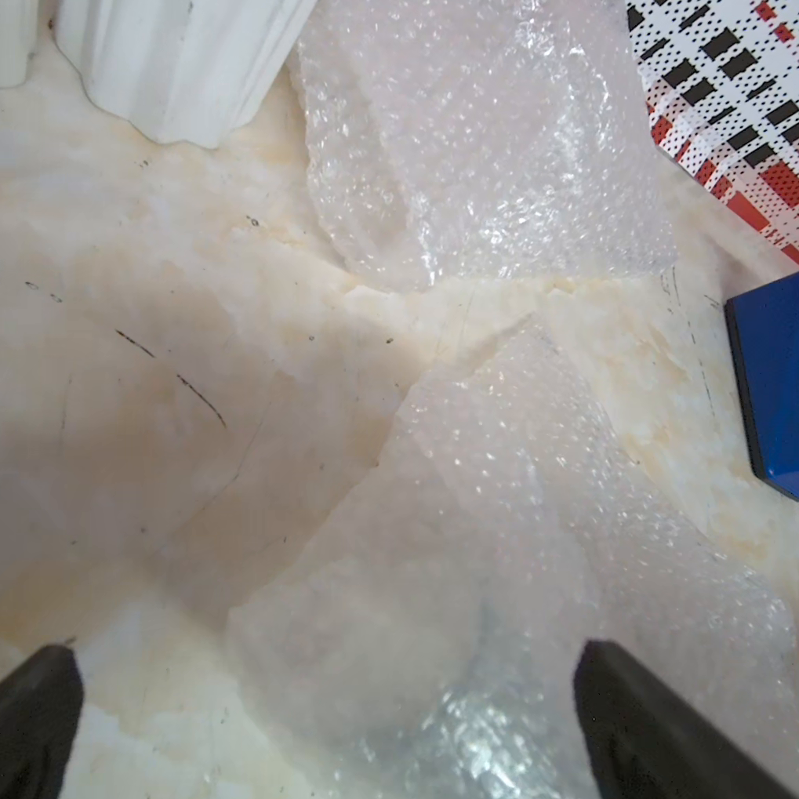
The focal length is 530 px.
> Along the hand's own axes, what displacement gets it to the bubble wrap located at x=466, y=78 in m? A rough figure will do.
To get to the bubble wrap located at x=466, y=78: 0.06 metres to the right, 0.09 metres up and 0.18 metres forward.
